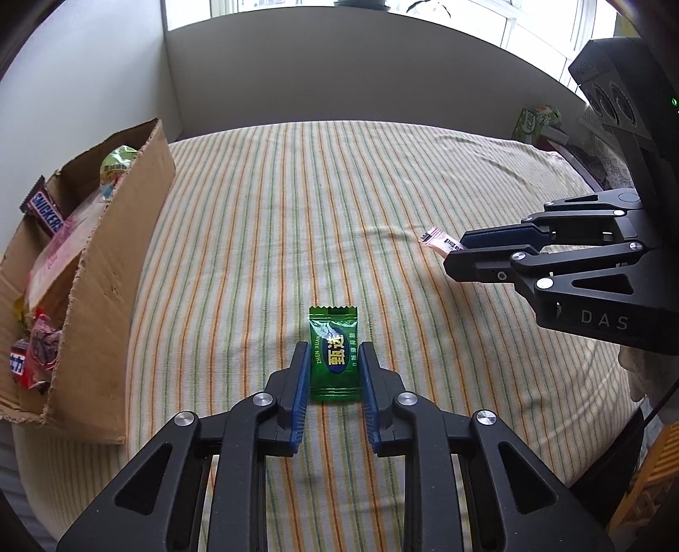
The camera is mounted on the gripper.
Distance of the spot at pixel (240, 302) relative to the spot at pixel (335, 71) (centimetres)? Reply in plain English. The distance of the spot at pixel (335, 71) from the spot at pixel (240, 302) is about 66cm.
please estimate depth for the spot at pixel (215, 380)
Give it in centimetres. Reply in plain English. The distance from the camera to the spot at pixel (215, 380) is 12cm.
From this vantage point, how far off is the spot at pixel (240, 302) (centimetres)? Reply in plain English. The spot at pixel (240, 302) has a depth from the camera of 14cm.
